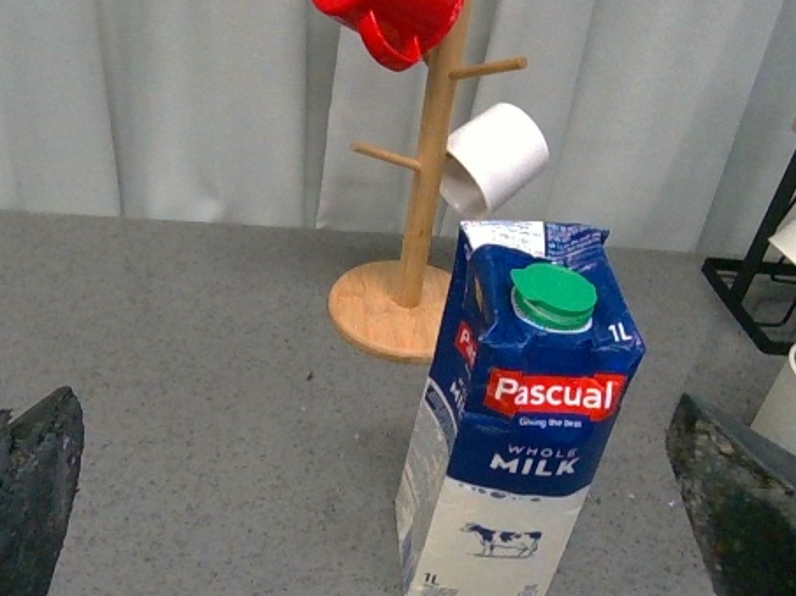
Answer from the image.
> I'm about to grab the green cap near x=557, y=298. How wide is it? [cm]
3.4 centimetres
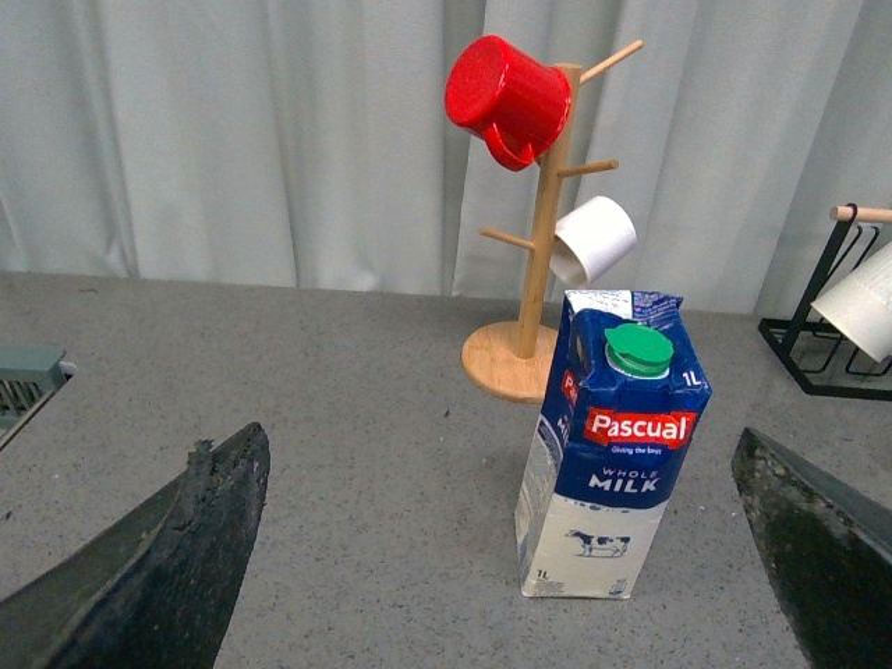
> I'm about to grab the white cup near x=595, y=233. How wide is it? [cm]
8.5 centimetres
